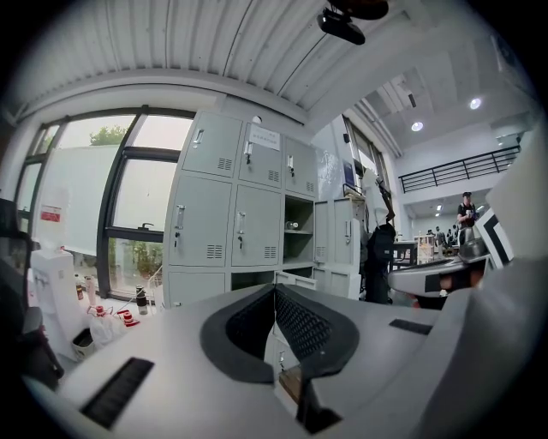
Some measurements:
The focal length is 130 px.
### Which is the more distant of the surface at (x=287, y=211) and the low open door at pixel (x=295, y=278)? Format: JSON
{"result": "surface at (x=287, y=211)"}

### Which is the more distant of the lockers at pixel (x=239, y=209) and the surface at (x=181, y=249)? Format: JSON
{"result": "lockers at pixel (x=239, y=209)"}

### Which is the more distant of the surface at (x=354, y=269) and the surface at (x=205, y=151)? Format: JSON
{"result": "surface at (x=354, y=269)"}

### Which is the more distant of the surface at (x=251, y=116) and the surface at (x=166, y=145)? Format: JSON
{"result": "surface at (x=251, y=116)"}

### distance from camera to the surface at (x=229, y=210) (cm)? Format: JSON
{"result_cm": 62.2}

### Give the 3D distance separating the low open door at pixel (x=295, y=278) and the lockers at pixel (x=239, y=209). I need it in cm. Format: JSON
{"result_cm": 44.5}

